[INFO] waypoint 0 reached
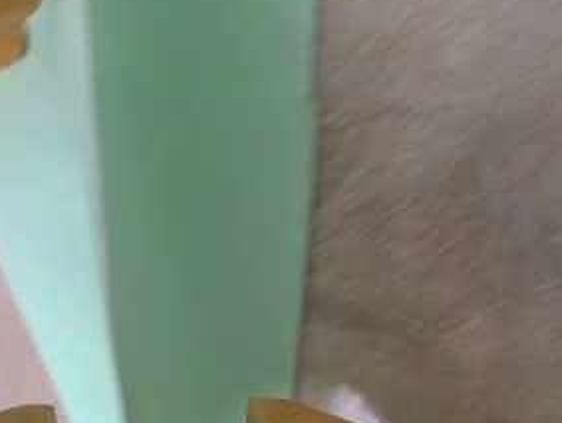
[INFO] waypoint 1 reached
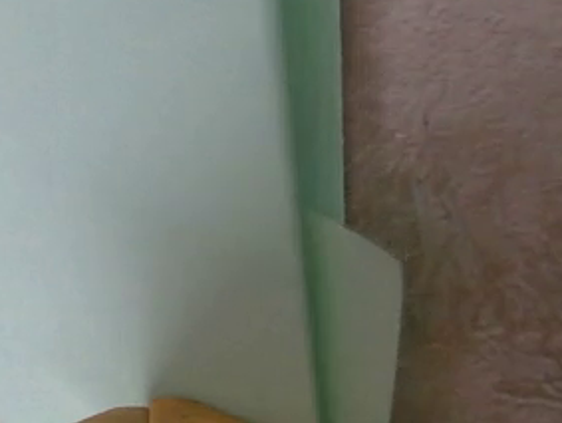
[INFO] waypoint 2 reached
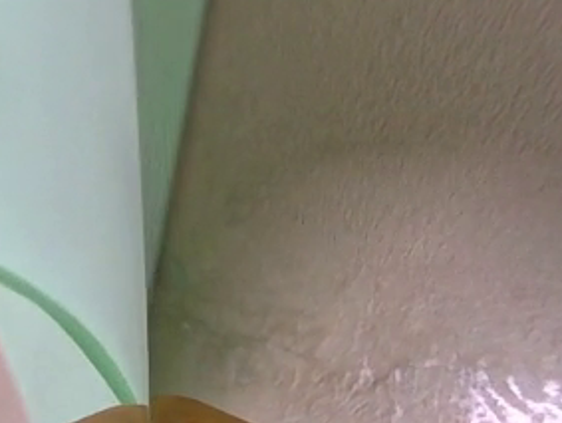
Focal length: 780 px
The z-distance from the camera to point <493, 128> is 0.113 meters.
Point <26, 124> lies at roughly 0.170 meters from the camera.
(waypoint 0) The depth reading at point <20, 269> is 0.141 meters.
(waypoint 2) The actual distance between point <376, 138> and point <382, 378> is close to 0.042 meters.
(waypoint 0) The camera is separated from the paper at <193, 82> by 0.110 meters.
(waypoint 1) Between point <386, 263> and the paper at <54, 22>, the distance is 0.042 meters.
